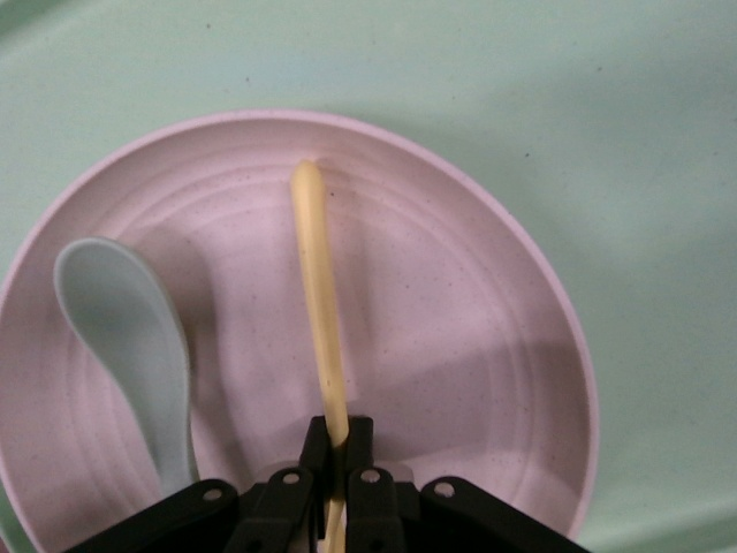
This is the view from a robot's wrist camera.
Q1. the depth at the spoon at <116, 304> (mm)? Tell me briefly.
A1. Depth: 149 mm.

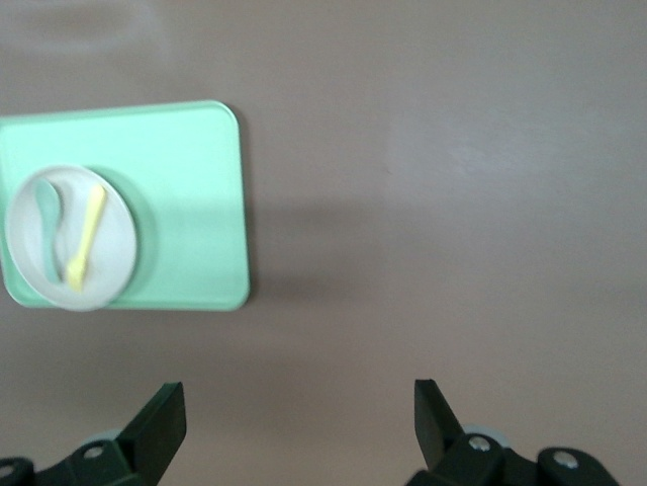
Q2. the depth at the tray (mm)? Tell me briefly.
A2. Depth: 507 mm.

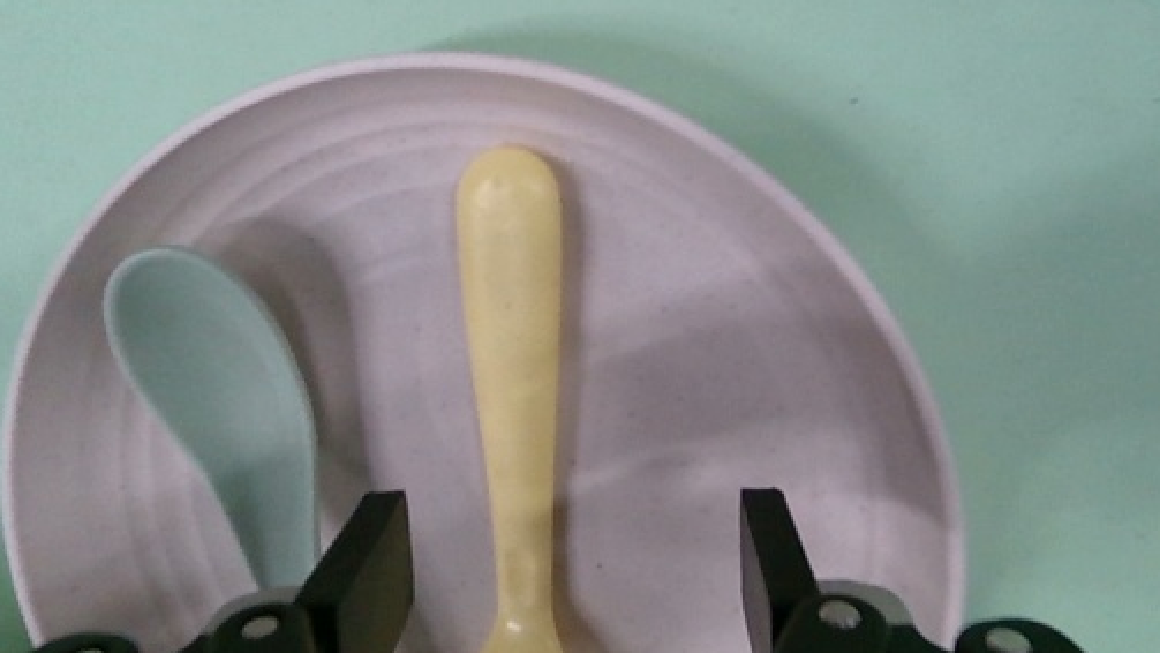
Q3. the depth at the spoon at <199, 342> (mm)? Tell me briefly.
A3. Depth: 187 mm.

